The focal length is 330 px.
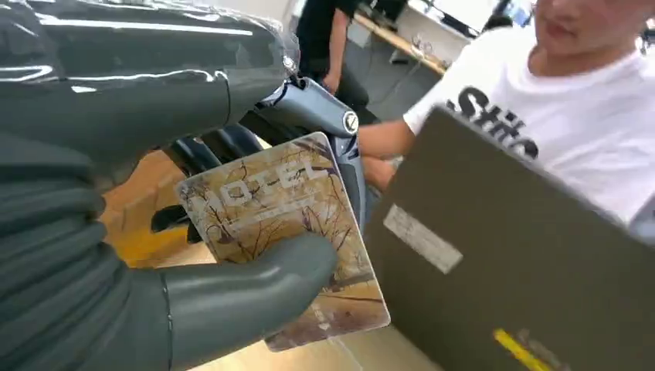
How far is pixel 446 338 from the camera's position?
0.319 m

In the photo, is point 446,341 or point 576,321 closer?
point 576,321

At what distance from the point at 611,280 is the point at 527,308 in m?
0.061

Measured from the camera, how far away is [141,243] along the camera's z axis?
0.253 m

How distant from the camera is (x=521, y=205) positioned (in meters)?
0.213

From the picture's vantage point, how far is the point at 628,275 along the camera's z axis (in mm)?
194

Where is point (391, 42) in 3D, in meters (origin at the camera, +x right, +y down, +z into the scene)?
(0.436, -1.075, 2.455)

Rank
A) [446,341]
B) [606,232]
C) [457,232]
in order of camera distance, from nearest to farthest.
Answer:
[606,232], [457,232], [446,341]

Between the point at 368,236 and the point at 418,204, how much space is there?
70 mm

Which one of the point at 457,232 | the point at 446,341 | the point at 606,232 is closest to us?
the point at 606,232

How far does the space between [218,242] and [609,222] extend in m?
0.212

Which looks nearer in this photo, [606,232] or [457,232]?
[606,232]

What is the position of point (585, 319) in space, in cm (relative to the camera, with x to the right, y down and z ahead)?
(17.1, 9.0, 22.2)

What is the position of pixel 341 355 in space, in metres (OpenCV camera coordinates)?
(0.008, 0.163, 0.318)

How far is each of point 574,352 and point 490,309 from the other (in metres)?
0.060

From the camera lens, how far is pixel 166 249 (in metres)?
0.287

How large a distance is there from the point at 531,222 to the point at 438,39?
2696mm

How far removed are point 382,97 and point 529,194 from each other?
253.9 centimetres

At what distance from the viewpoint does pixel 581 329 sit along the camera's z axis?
22.6 centimetres

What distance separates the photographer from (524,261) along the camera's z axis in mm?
228

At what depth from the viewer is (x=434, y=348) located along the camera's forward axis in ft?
1.117

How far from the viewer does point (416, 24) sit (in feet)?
8.517

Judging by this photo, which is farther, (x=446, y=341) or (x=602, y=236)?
(x=446, y=341)
